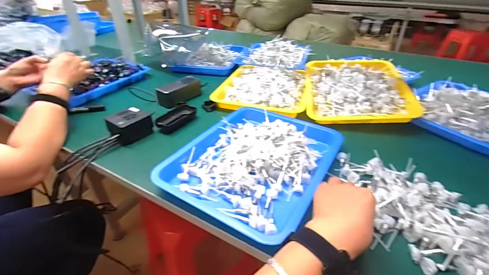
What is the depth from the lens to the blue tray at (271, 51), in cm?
99.3
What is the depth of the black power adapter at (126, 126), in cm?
58.3
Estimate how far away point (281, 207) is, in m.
0.463
